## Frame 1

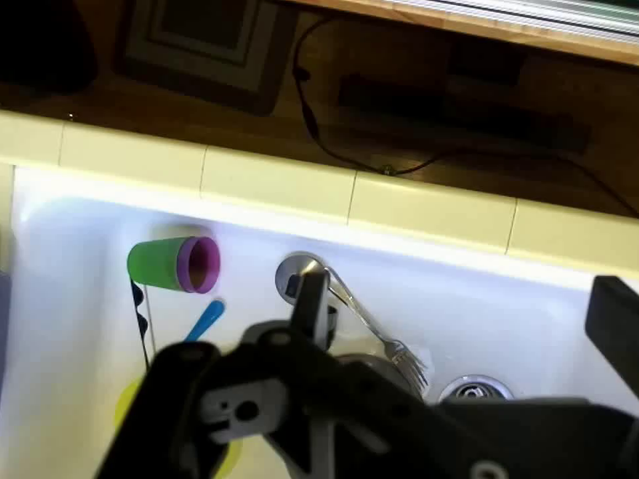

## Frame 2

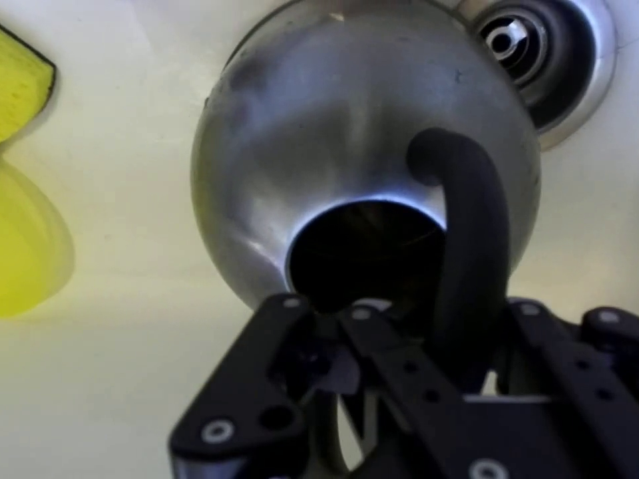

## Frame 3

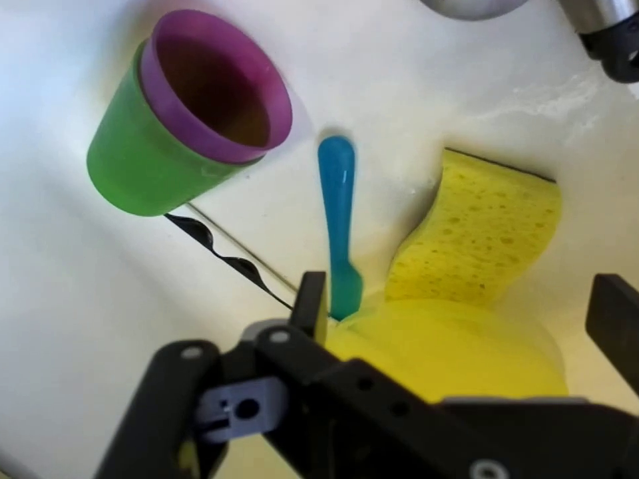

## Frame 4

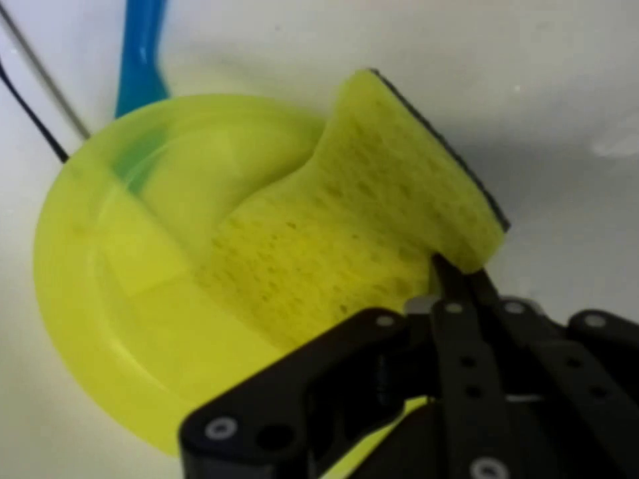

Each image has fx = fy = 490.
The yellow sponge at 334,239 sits 0.17 m from the camera.
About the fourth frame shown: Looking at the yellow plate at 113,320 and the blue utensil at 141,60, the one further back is the yellow plate.
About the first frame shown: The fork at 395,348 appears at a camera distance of 0.66 m.
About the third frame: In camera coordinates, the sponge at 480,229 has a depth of 0.28 m.
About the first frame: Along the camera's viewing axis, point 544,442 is 0.08 m out.
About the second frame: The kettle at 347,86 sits 0.16 m from the camera.
